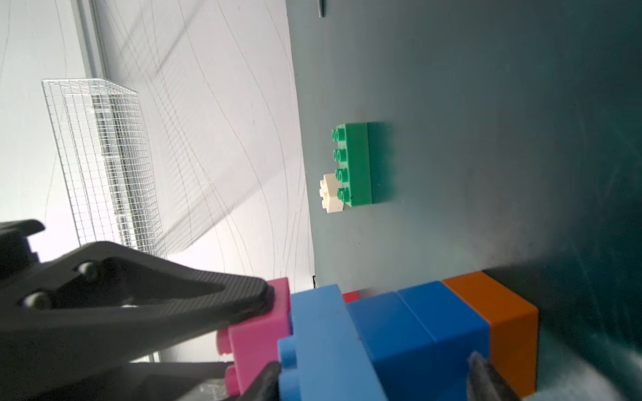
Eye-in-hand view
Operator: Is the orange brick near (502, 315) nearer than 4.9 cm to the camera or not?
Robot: Nope
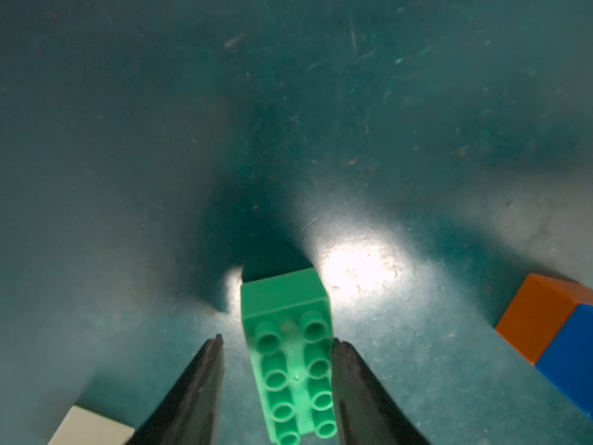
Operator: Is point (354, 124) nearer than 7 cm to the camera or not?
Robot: Nope
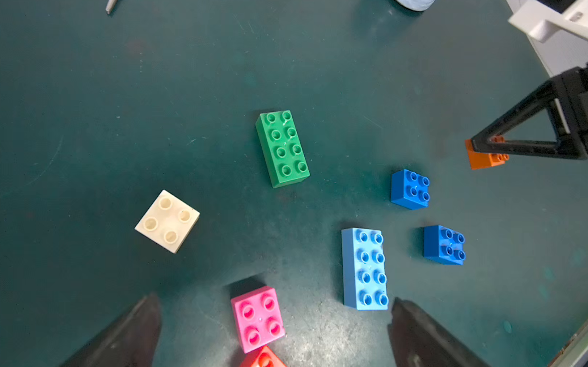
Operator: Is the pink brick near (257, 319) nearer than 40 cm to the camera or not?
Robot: Yep
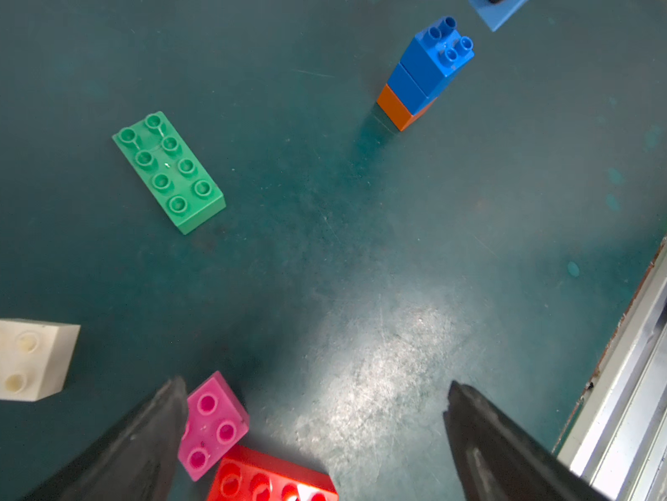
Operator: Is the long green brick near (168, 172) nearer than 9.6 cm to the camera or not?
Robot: Nope
